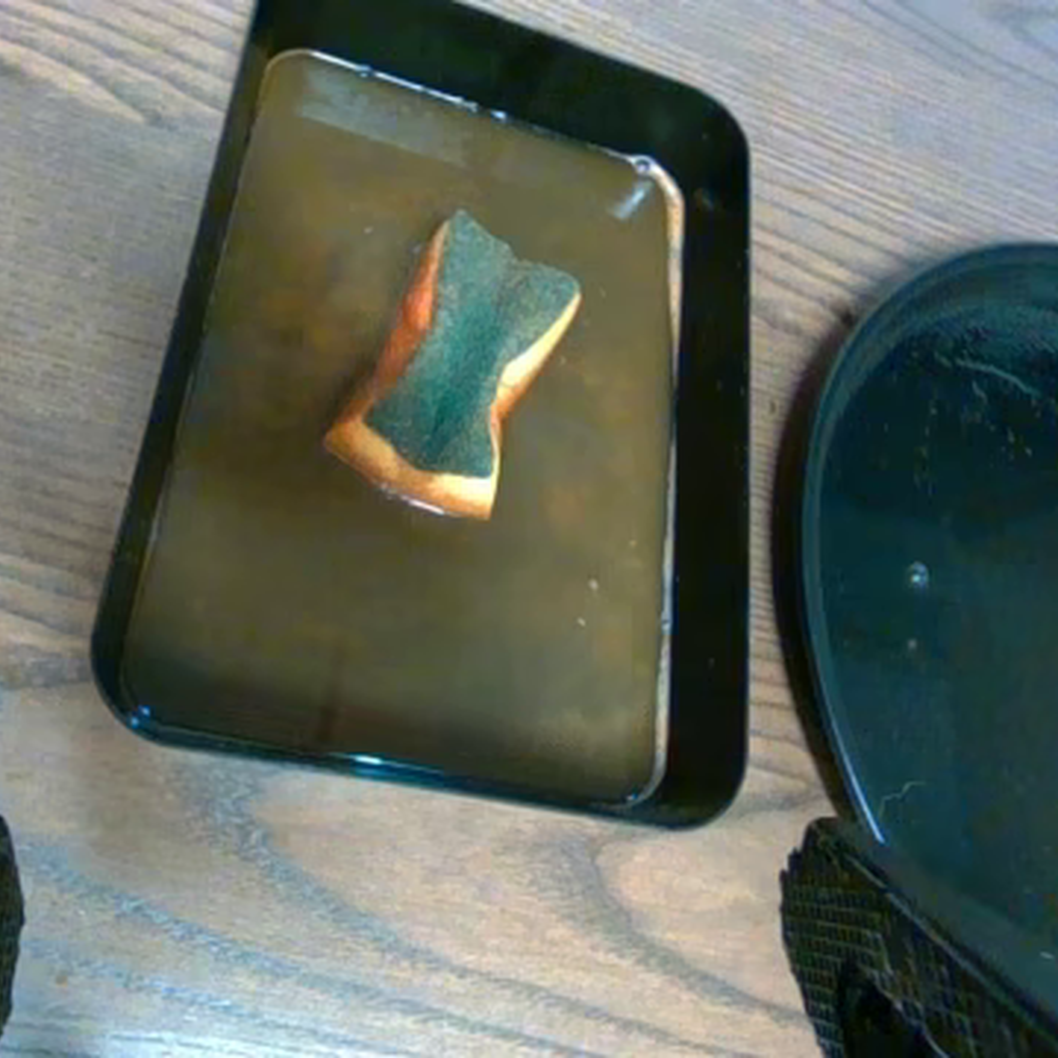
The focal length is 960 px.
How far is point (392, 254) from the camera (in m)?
0.336
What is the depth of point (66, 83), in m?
0.322
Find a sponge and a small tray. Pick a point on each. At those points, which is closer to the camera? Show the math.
Sponge: pixel (492, 304), depth ≈ 30.8 cm
Small tray: pixel (439, 45), depth ≈ 34.4 cm
Depths: 30.8 < 34.4
Answer: sponge
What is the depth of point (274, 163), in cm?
33.1
